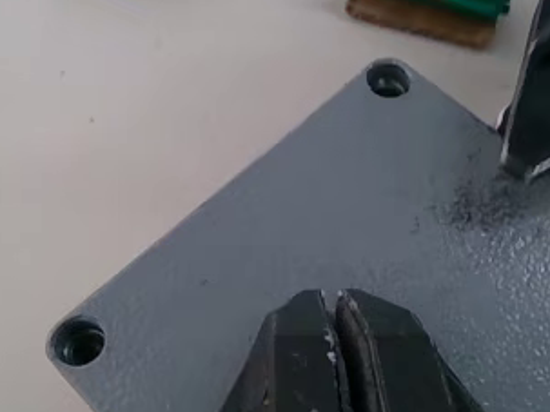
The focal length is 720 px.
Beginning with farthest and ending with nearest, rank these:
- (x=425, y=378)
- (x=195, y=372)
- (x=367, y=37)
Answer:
1. (x=367, y=37)
2. (x=195, y=372)
3. (x=425, y=378)

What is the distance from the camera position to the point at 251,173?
11.9 centimetres

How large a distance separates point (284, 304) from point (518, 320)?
0.118 feet

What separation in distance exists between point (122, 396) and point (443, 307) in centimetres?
4.8

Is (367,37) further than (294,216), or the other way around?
(367,37)

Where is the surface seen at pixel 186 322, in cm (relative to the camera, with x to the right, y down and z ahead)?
(-1.3, 1.7, 10.3)

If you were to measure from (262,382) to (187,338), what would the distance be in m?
0.027

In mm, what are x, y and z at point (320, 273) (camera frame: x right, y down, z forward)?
(7, 10, 108)

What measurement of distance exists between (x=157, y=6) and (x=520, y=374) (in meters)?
0.170

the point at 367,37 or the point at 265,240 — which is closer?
the point at 265,240

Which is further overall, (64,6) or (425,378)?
(64,6)

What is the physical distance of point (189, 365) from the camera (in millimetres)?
99

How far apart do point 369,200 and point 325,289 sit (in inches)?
0.71

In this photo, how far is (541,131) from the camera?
0.377ft

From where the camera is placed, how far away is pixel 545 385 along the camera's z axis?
0.099 meters

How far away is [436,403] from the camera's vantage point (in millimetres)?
69

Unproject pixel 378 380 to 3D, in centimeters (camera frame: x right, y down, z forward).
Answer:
(1.1, 1.8, 7.2)

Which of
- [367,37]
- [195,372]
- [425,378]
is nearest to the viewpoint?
[425,378]

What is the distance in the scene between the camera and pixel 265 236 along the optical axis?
0.112 m

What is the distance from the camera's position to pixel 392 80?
0.131 meters

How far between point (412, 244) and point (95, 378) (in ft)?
0.169

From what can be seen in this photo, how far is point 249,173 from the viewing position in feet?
0.389

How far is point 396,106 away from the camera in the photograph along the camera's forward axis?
125mm
